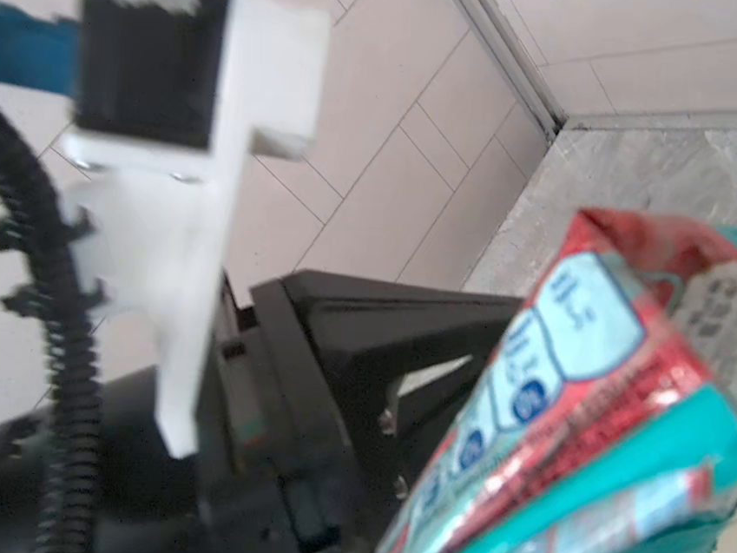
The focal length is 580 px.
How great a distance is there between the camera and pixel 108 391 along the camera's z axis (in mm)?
143

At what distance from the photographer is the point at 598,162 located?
68.0 centimetres

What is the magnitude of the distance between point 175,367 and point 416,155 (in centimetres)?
62.9

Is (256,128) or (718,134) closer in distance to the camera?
(256,128)

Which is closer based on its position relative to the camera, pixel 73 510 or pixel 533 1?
pixel 73 510

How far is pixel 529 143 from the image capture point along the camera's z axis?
2.651 ft

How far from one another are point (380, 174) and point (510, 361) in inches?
25.17

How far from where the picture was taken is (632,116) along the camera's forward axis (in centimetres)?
69.0

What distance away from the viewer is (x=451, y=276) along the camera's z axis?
2.564 feet

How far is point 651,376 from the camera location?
0.205 ft

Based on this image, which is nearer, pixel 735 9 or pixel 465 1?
pixel 735 9

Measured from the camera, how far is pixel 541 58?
73.6cm

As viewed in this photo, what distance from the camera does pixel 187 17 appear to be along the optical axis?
3.99 inches

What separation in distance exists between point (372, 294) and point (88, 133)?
0.08m

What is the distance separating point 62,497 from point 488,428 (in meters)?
0.09

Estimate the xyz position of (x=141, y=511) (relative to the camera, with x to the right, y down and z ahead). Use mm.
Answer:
(-47, 46, 127)

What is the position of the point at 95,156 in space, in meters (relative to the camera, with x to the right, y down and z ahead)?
(-0.050, -0.021, 0.107)

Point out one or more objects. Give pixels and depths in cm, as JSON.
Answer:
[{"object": "held pouch", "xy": [552, 442], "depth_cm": 6.7}]
